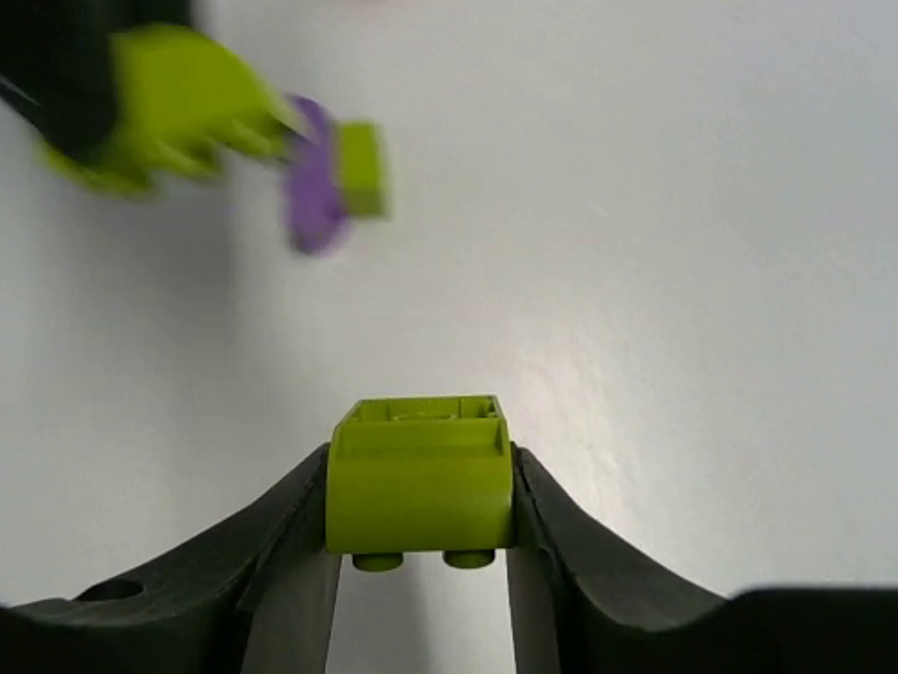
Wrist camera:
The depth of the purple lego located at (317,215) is 29.8 cm.
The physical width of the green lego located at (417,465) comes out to 3.1 cm.
